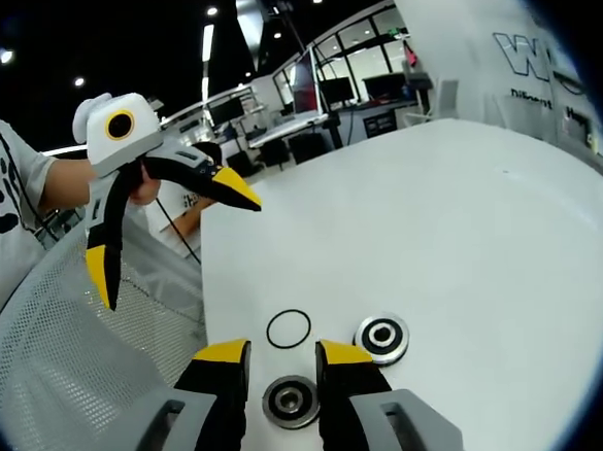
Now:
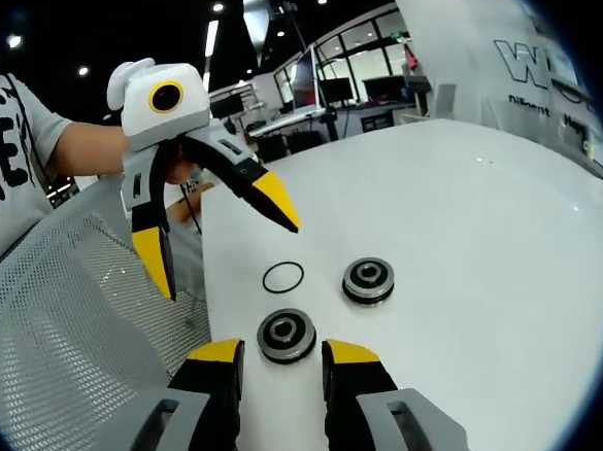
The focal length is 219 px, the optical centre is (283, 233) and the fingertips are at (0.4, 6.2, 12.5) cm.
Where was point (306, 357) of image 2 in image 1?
[314, 422]
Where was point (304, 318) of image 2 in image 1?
[310, 387]
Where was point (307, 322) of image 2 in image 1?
[313, 391]
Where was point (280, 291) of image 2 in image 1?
[286, 347]
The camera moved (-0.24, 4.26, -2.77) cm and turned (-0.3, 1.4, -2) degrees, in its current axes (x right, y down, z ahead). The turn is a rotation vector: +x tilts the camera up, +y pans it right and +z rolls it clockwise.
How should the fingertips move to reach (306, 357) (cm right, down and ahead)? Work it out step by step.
Same point in image 1: (314, 422)
Lens distortion: too large to triangulate
Estimated depth: about 13.9 cm
Right of the camera: about 1.7 cm
Down from the camera: about 8.9 cm
From the fingertips = (right, down, depth) - fingertips = (1.7, 8.9, 13.9) - (0.4, 6.2, 12.5) = (1.3, 2.7, 1.4) cm
Is that point where the fingertips would close? no
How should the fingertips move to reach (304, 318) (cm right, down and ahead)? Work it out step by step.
Same point in image 1: (310, 387)
Lens distortion: too large to triangulate
Estimated depth: about 14.7 cm
Right of the camera: about 1.5 cm
Down from the camera: about 6.1 cm
From the fingertips = (right, down, depth) - fingertips = (1.5, 6.1, 14.7) - (0.4, 6.2, 12.5) = (1.1, -0.1, 2.2) cm
Is that point where the fingertips would close? no
